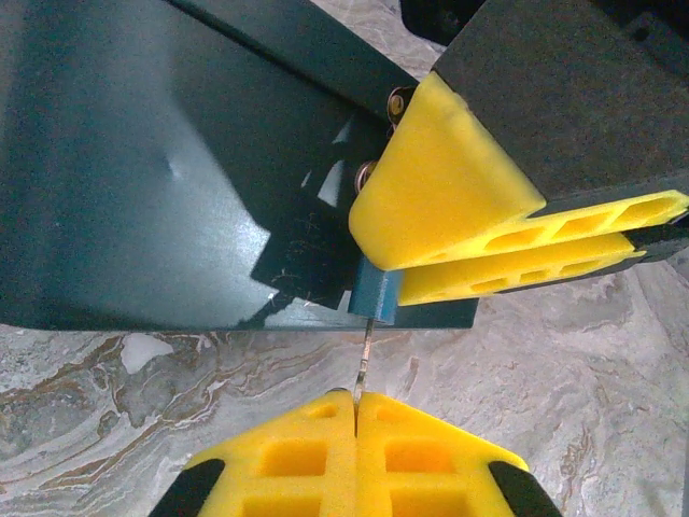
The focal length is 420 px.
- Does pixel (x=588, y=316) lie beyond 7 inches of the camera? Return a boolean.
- true
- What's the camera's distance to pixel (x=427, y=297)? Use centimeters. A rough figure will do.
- 11 centimeters
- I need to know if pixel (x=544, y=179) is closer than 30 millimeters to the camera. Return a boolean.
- false
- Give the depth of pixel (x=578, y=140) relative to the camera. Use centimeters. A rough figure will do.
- 7 centimeters
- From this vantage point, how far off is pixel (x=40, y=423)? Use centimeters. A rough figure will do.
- 16 centimeters
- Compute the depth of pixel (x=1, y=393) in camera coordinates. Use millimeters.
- 161 millimeters
